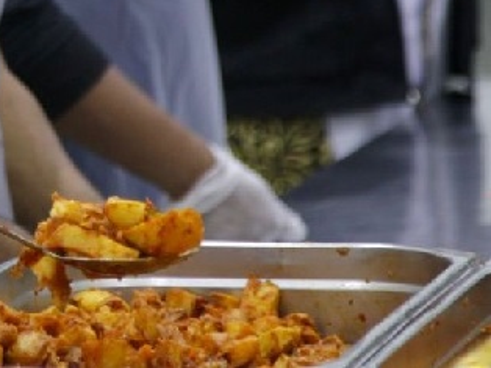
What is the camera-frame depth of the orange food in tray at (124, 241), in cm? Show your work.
Edges: (34, 235), (201, 241)
Real size across the view ≈ 12.0 cm
Apparent size = sqrt((201 - 34)^2 + (241 - 235)^2) = 167 px
Focal length ≈ 3630 px
Distance from the camera = focal length * real size / apparent size = 3630 * 12.0 / 167 = 260.8 cm
